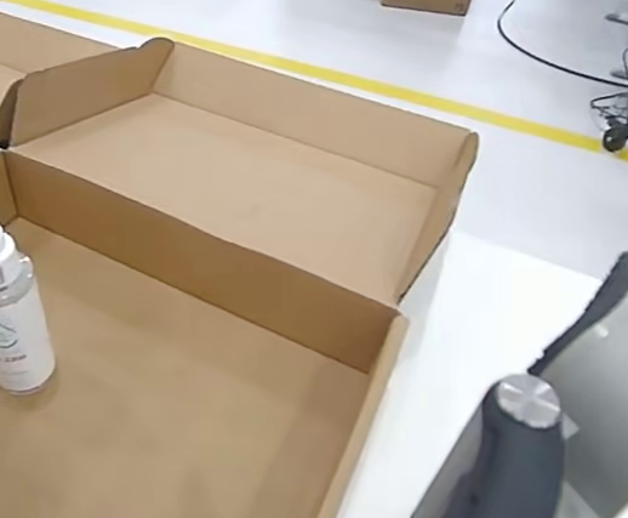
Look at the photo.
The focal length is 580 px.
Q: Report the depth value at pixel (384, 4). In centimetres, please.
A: 256.5 cm
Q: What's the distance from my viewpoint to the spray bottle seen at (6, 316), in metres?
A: 0.305 m
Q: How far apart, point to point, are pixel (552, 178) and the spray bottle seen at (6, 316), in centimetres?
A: 171.2 cm
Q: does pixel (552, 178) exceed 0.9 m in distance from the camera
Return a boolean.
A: true
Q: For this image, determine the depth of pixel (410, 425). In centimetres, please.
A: 39.6 cm
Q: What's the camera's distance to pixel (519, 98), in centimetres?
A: 210.6 cm
